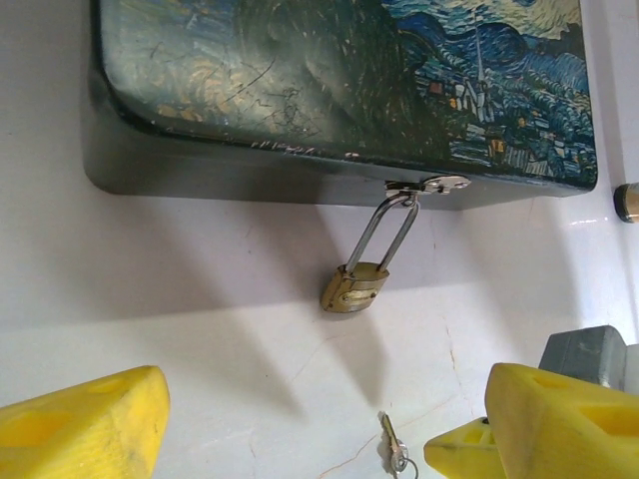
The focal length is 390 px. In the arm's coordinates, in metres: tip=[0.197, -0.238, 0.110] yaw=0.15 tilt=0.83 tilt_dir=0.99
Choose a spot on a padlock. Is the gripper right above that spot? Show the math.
Padlock: pixel (355, 284)
Going straight down, the gripper lands at: (196, 343)
Offset right in the image ≈ 0.071 m
Offset up in the image ≈ 0.026 m
Image right, in the arm's axes = (cos(yaw), sin(yaw)) = (cos(0.15), sin(0.15)) = (0.989, 0.149)
Image up, in the arm's axes = (-sin(yaw), cos(yaw)) = (-0.149, 0.989)
Move = offset right * image right + offset up * image up = 0.071 * (0.989, 0.149) + 0.026 * (-0.149, 0.989) = (0.066, 0.036) m
New position = tip + move = (0.197, -0.238) + (0.066, 0.036) = (0.263, -0.202) m
Length of the move = sqrt(0.066^2 + 0.036^2) = 0.075 m
Lined up (within 0.02 m)? 0.075 >= 0.02, so no
